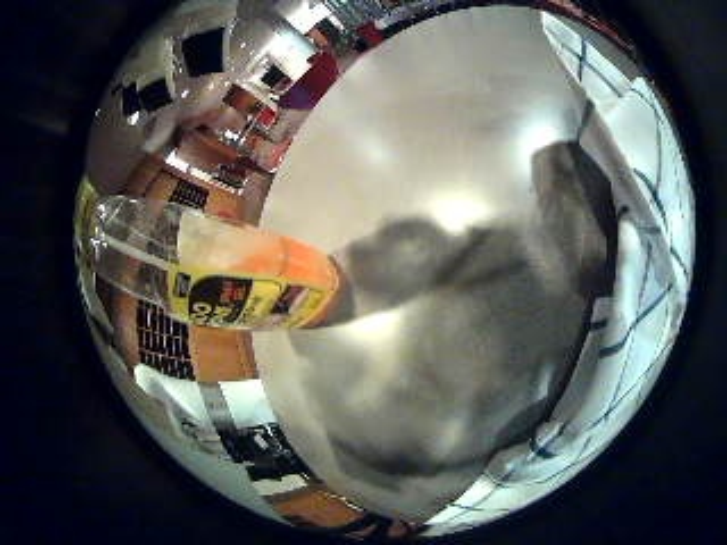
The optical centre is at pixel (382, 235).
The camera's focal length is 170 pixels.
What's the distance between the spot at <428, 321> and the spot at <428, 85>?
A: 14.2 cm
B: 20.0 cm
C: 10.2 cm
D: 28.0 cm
B
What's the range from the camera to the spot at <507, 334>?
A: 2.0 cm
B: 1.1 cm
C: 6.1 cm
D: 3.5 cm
C
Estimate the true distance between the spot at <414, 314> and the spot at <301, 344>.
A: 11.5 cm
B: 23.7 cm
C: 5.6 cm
A
